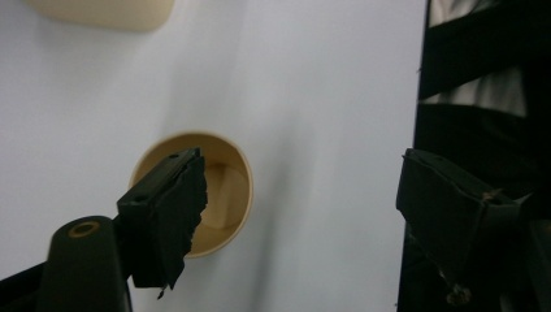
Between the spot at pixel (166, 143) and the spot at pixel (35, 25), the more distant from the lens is the spot at pixel (35, 25).
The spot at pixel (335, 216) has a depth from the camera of 23.6 cm.
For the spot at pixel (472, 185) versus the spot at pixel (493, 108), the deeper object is the spot at pixel (493, 108).
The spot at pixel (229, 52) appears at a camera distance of 26.4 cm.
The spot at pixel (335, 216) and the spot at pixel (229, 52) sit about 17.7 cm from each other.
